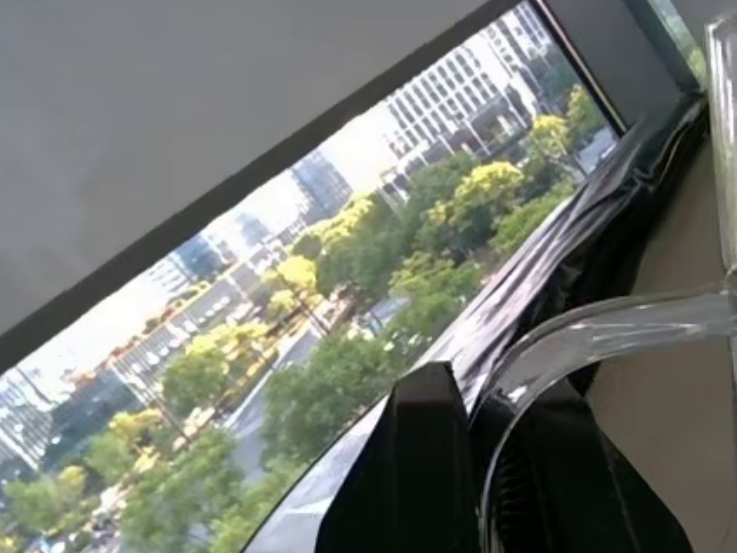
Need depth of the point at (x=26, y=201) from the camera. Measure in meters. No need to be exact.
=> 0.49
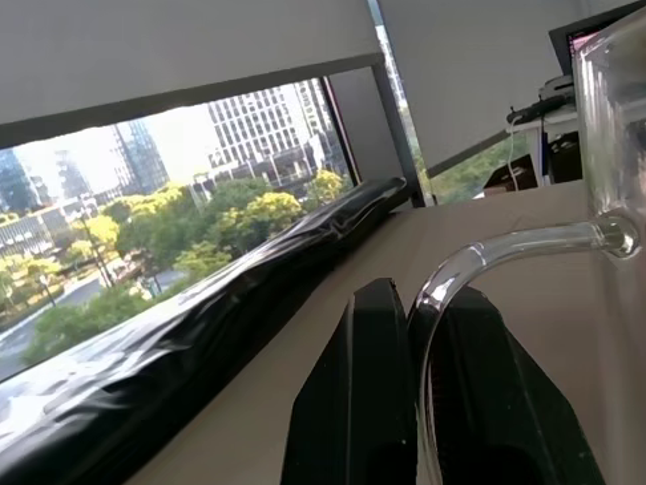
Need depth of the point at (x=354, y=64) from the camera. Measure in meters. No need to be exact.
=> 0.90
